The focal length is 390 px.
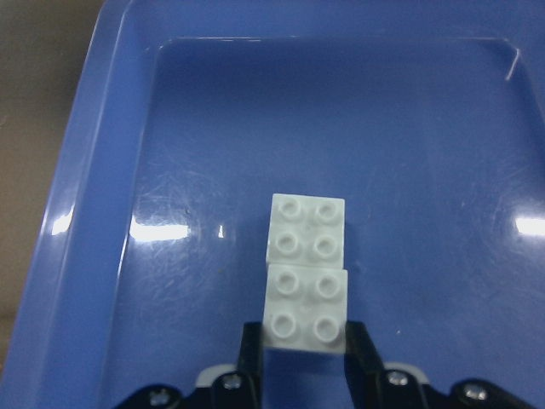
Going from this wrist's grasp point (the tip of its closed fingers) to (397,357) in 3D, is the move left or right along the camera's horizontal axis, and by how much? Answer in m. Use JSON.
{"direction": "right", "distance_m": 0.039}

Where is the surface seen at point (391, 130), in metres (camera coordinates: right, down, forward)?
(0.061, -0.038, 0.213)

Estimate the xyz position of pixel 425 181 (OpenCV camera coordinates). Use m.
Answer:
(0.075, -0.010, 0.199)

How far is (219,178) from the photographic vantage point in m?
0.202

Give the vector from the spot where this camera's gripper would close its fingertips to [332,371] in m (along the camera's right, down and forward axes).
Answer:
(0.012, 0.010, 0.002)

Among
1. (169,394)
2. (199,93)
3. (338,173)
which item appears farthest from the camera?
(199,93)

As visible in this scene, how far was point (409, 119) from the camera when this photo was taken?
215mm

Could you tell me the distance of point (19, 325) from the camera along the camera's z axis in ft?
0.470

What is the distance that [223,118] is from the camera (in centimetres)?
21.7

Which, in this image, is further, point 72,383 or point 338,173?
point 338,173

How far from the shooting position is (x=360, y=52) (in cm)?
23.7

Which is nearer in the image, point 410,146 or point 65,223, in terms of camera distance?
point 65,223

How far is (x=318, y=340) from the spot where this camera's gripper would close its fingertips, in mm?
17

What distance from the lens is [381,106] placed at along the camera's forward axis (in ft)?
0.721

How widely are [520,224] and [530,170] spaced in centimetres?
3.2

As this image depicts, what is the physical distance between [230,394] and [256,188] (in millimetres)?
109

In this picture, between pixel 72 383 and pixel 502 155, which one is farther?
pixel 502 155

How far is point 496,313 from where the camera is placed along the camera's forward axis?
17.1cm

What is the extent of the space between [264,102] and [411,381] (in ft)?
0.525

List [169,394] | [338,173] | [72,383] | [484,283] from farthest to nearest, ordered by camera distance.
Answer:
[338,173] → [484,283] → [72,383] → [169,394]

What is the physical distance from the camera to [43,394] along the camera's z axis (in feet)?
0.452

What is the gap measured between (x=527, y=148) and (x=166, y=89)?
200 mm

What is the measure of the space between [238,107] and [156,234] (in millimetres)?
84

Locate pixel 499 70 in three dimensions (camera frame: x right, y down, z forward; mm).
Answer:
(130, -77, 230)

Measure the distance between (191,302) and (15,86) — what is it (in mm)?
172

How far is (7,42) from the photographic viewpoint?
248mm

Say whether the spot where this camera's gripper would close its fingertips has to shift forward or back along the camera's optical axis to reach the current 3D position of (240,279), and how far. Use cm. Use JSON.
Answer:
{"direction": "forward", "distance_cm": 1.9}
